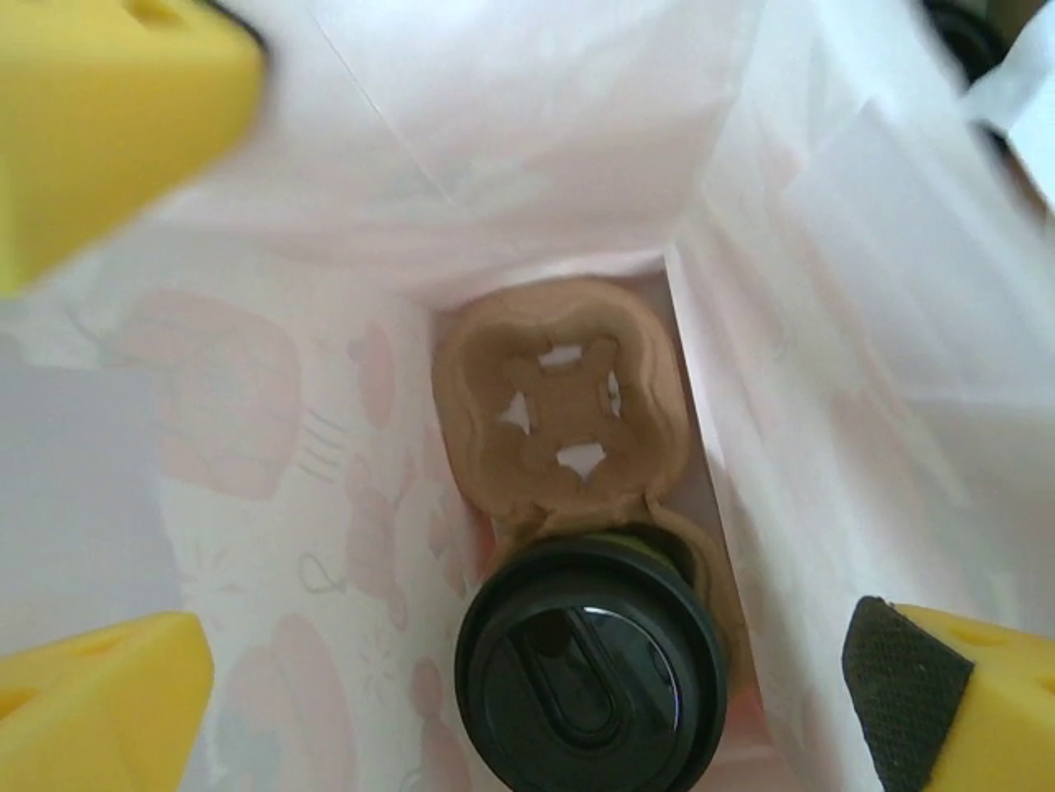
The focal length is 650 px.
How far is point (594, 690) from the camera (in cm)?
20.1
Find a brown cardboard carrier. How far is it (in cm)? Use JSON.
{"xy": [553, 388], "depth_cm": 31.4}
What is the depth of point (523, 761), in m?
0.20
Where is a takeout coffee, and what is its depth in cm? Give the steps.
Location: (590, 669)
Edges: (455, 662), (722, 662)
Size in the image = 722 − 455 = 267 px
Actual size ≈ 8.6 cm
Depth = focal length × actual size ÷ size in the image = 650 × 8.6 ÷ 267 = 20.9 cm
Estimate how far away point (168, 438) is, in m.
0.14
